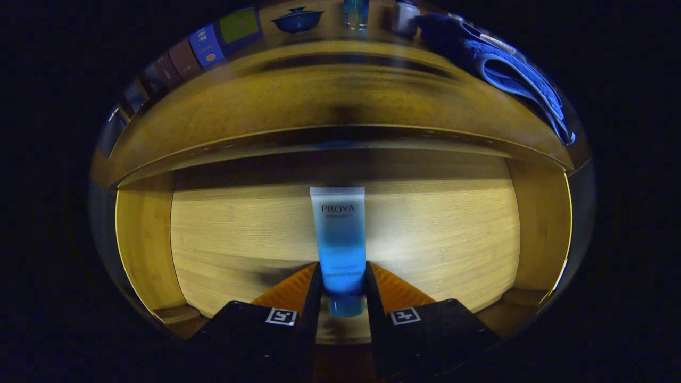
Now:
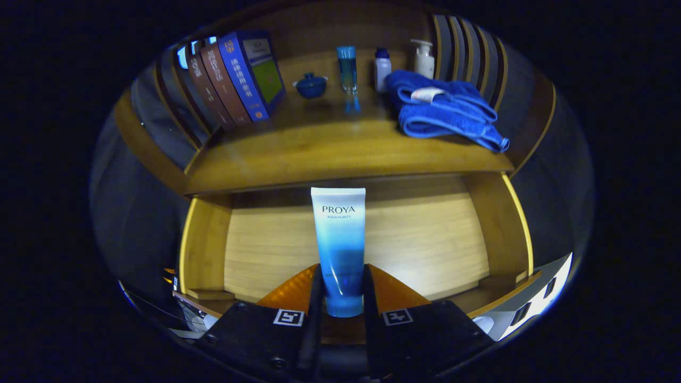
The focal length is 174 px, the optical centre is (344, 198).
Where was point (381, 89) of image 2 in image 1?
[403, 29]
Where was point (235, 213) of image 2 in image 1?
[179, 198]
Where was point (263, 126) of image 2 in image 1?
[211, 66]
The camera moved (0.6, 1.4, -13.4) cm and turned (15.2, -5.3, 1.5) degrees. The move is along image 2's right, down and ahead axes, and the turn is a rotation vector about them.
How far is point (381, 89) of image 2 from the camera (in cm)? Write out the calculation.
In image 1: (403, 29)
Lens distortion: too large to triangulate
Depth by eye: about 29.4 cm
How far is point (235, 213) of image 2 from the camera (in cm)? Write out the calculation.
In image 1: (179, 198)
Lens distortion: too large to triangulate
Depth by eye: about 31.1 cm
